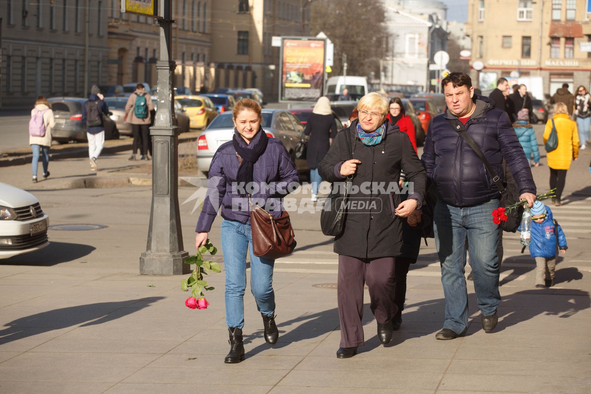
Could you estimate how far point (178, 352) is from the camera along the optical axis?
559 cm

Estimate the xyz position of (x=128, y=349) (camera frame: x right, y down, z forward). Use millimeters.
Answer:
(-1107, 1013, 5668)

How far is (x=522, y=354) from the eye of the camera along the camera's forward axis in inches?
214

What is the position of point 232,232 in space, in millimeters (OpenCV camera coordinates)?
(-406, 231, 5516)

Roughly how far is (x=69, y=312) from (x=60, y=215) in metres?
6.92

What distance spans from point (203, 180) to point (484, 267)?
11.7m

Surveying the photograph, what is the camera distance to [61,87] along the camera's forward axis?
6456cm

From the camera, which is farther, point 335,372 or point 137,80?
point 137,80

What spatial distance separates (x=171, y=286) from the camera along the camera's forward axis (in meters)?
8.13

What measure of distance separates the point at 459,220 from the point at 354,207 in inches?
36.4

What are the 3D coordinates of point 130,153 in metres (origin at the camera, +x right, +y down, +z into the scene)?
(-4.83, -1.27, 25.02)

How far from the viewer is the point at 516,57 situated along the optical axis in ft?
253

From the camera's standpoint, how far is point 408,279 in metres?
8.88

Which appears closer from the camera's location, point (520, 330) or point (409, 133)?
point (520, 330)

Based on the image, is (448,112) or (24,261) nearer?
(448,112)

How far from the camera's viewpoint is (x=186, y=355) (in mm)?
5516

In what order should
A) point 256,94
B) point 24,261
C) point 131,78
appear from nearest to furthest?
1. point 24,261
2. point 256,94
3. point 131,78

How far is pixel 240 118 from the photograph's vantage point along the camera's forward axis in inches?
217

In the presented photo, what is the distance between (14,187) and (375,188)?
6.11 metres

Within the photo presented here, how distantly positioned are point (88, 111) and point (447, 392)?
51.4ft

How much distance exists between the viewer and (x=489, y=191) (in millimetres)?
5809

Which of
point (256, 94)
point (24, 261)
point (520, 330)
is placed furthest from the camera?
point (256, 94)

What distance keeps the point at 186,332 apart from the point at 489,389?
7.84 ft
